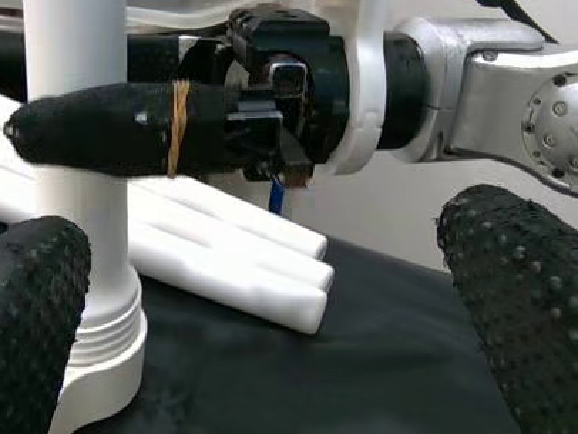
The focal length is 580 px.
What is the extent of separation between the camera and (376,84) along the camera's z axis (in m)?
0.21

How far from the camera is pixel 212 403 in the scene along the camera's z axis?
0.29 m

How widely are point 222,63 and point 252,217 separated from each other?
18.3 centimetres

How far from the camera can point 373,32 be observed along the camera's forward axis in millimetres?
205

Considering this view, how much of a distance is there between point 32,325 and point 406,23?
0.657 ft

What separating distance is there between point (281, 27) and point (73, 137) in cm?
8.4

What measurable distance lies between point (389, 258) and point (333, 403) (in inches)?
6.18

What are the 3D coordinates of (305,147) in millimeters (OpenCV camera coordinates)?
(6, -27, 217)

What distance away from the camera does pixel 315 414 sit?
11.63 inches

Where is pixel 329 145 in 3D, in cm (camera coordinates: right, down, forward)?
(1.5, -2.7, 21.9)

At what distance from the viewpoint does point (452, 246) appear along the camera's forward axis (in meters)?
0.10

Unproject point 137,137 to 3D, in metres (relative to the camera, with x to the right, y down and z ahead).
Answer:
(-0.046, -0.025, 0.172)

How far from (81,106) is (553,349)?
0.467ft

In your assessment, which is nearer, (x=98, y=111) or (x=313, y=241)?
(x=98, y=111)

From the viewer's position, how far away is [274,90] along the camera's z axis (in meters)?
0.20

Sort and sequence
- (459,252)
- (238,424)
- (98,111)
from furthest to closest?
(238,424), (98,111), (459,252)

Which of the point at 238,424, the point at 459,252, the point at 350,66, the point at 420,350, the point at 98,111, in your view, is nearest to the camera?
the point at 459,252

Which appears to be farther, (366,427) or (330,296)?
(330,296)

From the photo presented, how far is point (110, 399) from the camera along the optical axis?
257 mm

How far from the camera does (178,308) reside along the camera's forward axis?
0.34 metres

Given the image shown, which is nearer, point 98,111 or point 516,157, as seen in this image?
point 98,111

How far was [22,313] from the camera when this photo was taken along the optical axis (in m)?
0.07

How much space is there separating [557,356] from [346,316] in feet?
0.97
